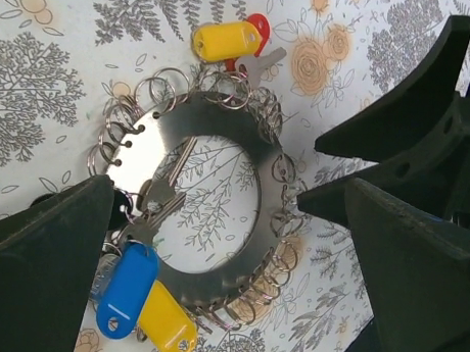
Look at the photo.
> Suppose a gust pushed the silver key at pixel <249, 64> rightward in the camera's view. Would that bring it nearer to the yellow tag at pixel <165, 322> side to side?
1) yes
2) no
2) no
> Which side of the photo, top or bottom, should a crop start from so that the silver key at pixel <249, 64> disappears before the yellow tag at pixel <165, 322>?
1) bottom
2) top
2) top
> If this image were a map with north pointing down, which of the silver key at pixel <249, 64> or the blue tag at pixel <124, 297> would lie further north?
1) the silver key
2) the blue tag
2) the blue tag
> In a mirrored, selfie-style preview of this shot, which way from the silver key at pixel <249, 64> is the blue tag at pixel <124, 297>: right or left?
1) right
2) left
1) right
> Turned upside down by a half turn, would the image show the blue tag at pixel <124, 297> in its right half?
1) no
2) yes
2) yes
